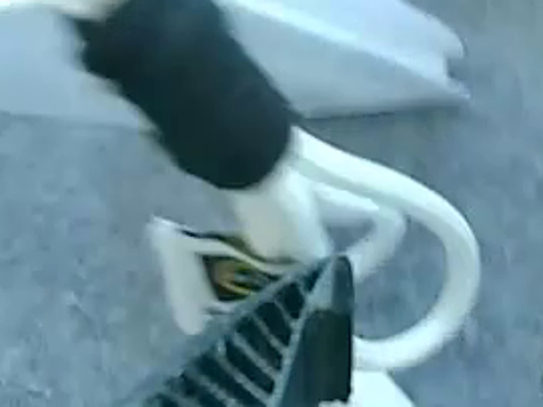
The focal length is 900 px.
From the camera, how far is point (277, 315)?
It's about 12.2 cm away.
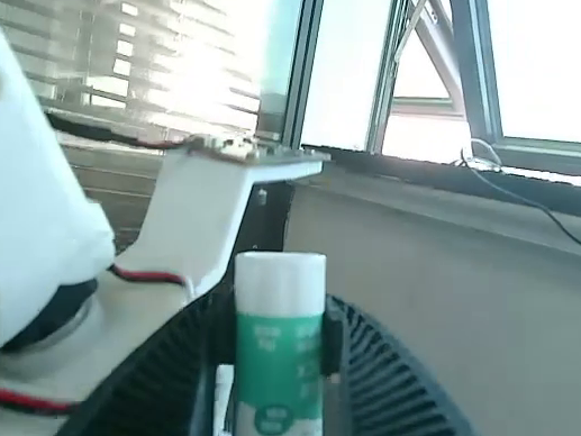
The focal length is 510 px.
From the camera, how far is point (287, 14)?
It's about 74.3 cm away.
